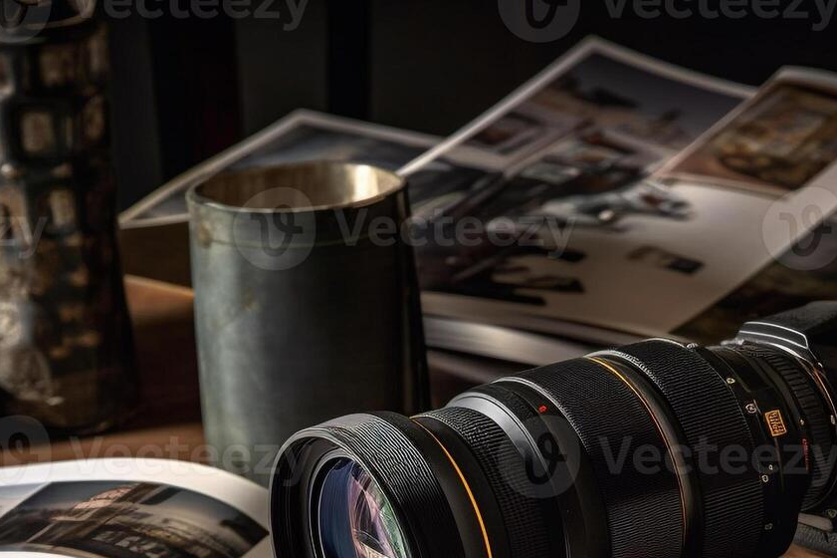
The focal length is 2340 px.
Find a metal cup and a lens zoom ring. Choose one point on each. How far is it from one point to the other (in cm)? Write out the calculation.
Metal cup: at (304, 303), depth ≈ 78.7 cm
Lens zoom ring: at (623, 475), depth ≈ 67.6 cm
Offset in the image plane ≈ 11.6 cm
Depth offset = 78.7 - 67.6 = 11.1 cm
Total distance = √(offset in the image plane² + depth offset²) = √(11.6² + 11.1²) = 16.1 cm
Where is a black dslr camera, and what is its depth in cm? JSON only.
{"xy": [629, 488], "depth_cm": 67.6}
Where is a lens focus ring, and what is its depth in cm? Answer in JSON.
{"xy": [516, 518], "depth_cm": 66.1}
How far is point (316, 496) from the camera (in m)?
0.70
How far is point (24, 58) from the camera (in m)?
0.80
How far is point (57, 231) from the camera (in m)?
0.83
